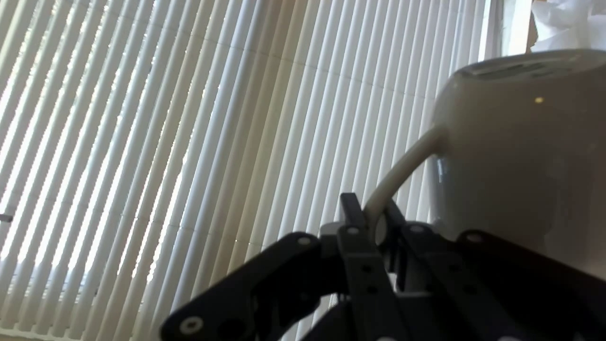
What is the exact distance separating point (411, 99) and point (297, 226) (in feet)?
1.06

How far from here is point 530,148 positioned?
0.421ft

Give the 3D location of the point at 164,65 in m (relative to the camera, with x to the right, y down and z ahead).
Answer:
(-0.228, -0.175, 0.562)

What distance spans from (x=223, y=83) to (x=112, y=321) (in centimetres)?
41.3

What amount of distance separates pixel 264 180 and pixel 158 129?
188 mm

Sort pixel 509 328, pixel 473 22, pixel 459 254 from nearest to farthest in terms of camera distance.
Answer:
pixel 509 328 → pixel 459 254 → pixel 473 22

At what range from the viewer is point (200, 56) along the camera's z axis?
1.888ft

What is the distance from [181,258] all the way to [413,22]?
0.60m

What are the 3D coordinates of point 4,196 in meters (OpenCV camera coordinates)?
(-0.446, 0.035, 0.515)

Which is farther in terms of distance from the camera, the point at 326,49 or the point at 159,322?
the point at 326,49

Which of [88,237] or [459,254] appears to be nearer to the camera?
[459,254]

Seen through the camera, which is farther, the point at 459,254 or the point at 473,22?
the point at 473,22

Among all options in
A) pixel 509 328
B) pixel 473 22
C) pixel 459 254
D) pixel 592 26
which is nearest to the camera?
pixel 509 328

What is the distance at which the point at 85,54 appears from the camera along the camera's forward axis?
537mm

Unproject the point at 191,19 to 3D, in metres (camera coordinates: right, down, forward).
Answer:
(-0.189, -0.256, 0.576)

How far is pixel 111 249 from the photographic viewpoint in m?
0.54

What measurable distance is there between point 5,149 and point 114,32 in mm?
237

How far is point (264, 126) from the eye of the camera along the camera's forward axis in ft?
1.95

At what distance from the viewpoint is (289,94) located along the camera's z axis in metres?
0.61

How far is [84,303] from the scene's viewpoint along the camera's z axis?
1.740 ft

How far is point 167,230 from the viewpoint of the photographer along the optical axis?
0.56m

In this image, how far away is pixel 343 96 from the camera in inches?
24.77

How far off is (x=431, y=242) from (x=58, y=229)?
58.8 cm
